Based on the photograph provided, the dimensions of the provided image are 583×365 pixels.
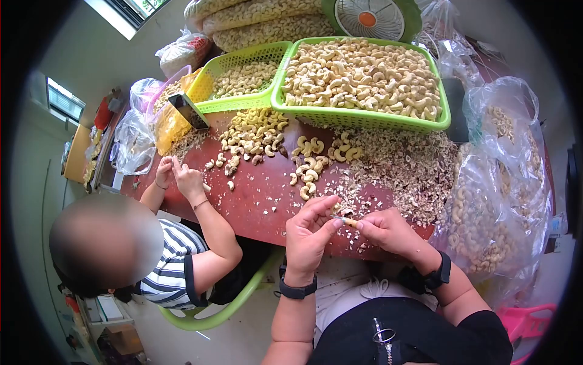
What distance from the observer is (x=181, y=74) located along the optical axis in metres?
0.577

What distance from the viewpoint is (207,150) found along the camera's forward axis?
1.566ft

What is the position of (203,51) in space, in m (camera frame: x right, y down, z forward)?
(-0.431, -0.645, 0.601)

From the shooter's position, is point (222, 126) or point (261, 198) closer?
point (261, 198)

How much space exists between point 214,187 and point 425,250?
463 mm

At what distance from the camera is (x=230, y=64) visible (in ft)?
1.657

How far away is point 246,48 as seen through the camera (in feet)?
1.488

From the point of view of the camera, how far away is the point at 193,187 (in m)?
0.355

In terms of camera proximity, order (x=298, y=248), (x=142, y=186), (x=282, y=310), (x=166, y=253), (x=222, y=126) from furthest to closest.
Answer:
(x=142, y=186) > (x=222, y=126) > (x=166, y=253) > (x=282, y=310) > (x=298, y=248)

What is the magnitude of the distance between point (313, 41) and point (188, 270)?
60.4 cm

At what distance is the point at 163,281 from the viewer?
0.846 feet

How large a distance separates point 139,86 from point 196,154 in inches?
27.15

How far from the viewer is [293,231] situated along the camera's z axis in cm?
25.8

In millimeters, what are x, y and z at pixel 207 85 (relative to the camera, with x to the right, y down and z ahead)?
(-310, -368, 522)

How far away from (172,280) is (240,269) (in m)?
0.234

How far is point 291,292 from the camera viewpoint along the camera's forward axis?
26.1 cm

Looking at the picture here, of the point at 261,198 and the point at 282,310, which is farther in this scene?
the point at 261,198

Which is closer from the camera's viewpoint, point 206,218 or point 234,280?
point 206,218

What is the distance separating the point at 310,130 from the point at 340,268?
12.98 inches

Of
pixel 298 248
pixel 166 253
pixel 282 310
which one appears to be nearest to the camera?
pixel 298 248

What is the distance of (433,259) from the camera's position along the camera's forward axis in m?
0.221

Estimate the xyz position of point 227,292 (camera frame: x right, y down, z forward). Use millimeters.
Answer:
(-214, 311, 491)

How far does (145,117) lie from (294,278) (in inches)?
34.79
